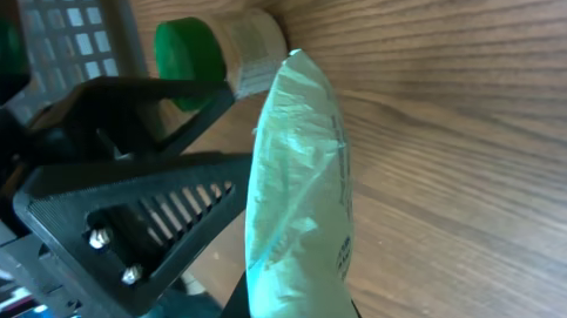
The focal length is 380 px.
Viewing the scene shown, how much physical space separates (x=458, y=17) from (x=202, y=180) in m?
0.152

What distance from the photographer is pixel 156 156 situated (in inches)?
9.20

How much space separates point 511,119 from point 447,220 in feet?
0.259

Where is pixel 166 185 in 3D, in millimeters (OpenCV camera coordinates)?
(-41, 9, 135)

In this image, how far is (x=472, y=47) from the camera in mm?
189

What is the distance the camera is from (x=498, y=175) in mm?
201

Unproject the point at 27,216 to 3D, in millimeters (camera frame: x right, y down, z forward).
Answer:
(-78, 17, 120)

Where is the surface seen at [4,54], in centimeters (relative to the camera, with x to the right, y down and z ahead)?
(-11.0, -4.1, 15.3)

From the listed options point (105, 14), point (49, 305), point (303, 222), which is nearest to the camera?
point (303, 222)

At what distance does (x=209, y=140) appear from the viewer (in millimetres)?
475

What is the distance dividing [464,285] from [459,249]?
0.090 ft

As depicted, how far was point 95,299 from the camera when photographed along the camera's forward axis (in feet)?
0.463

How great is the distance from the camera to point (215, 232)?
0.151 m

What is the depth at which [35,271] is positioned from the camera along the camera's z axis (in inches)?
5.70

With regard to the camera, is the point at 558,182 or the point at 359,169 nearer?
the point at 558,182

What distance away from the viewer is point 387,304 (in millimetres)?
312

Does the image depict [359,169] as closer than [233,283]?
Yes

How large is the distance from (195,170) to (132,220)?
0.107 ft

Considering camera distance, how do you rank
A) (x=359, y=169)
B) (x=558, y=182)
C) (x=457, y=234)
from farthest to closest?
(x=359, y=169) → (x=457, y=234) → (x=558, y=182)

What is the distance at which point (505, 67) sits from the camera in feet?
0.588

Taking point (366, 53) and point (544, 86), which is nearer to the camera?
point (544, 86)

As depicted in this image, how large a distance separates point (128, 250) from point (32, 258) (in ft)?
0.110

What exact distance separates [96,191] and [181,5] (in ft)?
1.127
